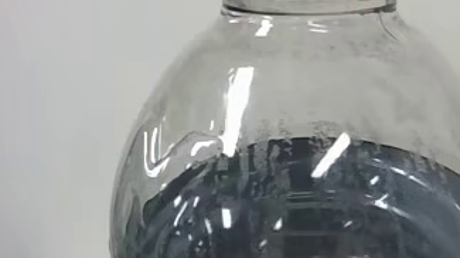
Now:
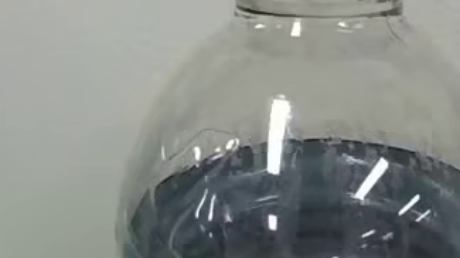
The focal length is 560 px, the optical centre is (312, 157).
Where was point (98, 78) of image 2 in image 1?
out of view
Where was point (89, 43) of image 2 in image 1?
out of view
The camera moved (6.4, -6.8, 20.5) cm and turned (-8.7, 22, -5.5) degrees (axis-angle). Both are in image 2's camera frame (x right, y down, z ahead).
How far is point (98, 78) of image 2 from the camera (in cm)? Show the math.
Match in image 1: out of view, so can't triangulate
Depth ≈ 22.3 cm
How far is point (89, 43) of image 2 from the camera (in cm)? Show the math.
Match in image 1: out of view, so can't triangulate
Depth ≈ 21.8 cm
